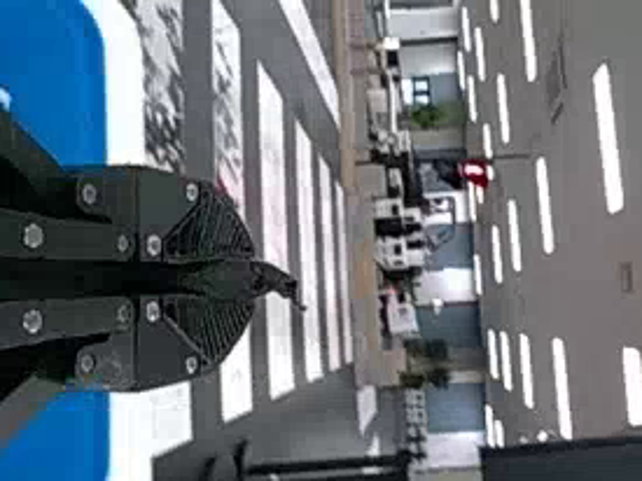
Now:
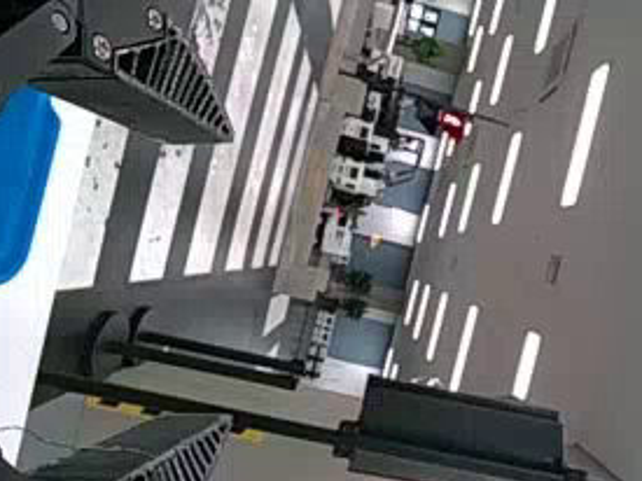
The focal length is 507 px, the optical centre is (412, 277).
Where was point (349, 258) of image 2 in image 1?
[418, 330]
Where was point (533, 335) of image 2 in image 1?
[630, 351]
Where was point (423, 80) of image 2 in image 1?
[433, 143]
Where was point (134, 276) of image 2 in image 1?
[226, 416]
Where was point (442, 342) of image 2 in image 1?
[537, 385]
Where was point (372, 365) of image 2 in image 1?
[475, 429]
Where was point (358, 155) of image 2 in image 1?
[396, 231]
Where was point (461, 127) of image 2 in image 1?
[483, 173]
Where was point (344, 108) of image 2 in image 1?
[370, 194]
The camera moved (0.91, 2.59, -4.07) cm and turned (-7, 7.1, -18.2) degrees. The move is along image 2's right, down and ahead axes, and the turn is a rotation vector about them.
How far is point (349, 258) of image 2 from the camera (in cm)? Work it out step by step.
In image 1: (418, 330)
Lens distortion: small
Corrected for the turn = (418, 330) rotated by (7, -7.1, 18.2) degrees = (349, 258)
Disparity in x = 349 − 349 = 0 px, too small to triangulate
Depth by eye ≈ 867.5 cm
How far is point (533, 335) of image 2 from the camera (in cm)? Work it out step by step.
In image 1: (630, 351)
Lens distortion: small
Corrected for the turn = (630, 351) rotated by (7, -7.1, 18.2) degrees = (535, 339)
Disparity in y = 339 − 335 = 4 px, too small to triangulate
Depth by eye ≈ 435.0 cm
